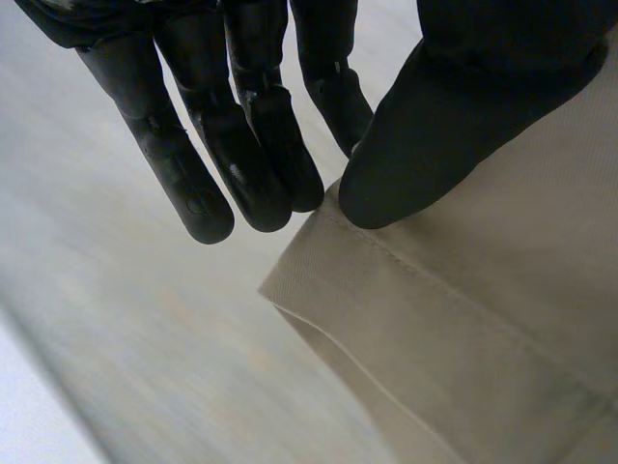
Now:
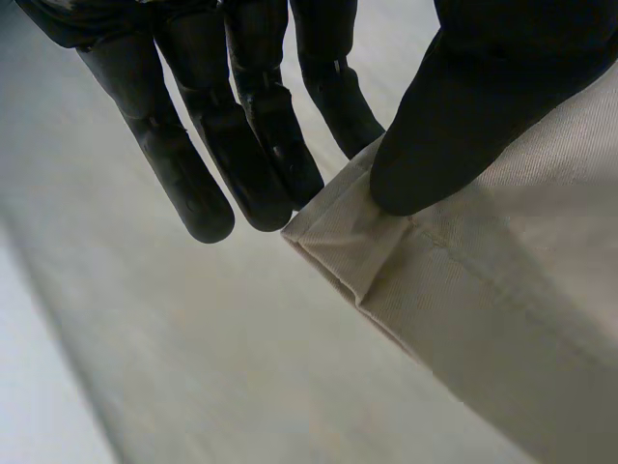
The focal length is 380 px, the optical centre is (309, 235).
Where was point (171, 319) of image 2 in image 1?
[132, 289]
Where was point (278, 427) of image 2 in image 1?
[241, 381]
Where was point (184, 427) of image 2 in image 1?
[154, 388]
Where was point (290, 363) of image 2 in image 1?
[248, 322]
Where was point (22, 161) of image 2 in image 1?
out of view
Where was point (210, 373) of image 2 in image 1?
[174, 337]
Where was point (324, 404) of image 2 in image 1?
[283, 357]
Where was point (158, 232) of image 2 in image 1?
[111, 205]
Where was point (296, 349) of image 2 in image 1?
[254, 308]
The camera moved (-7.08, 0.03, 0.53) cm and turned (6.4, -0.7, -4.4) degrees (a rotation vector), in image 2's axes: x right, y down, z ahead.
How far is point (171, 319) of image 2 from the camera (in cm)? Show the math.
In image 1: (132, 289)
Lens distortion: small
With the camera's turn undone = (132, 289) rotated by (-6.4, 0.7, 4.4) degrees = (129, 319)
Disparity in x = 129 - 171 = -42 px
Pixels from centre = 129 - 309 = -180 px
Depth = (focal length × move right - pixels from centre × move ahead) / disparity = (380 × (-7.08) - (-180) × 0.53) / (-42) = (-2690.4 - (-95.4)) / (-42) = -2595 / (-42) = 61.8 cm
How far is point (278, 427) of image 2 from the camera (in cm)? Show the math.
In image 1: (241, 381)
Lens distortion: small
With the camera's turn undone = (241, 381) rotated by (-6.4, 0.7, 4.4) degrees = (229, 426)
Disparity in x = 229 - 278 = -49 px
Pixels from centre = 229 - 309 = -80 px
Depth = (focal length × move right - pixels from centre × move ahead) / disparity = (380 × (-7.08) - (-80) × 0.53) / (-49) = (-2690.4 - (-42.4)) / (-49) = -2648 / (-49) = 54.0 cm
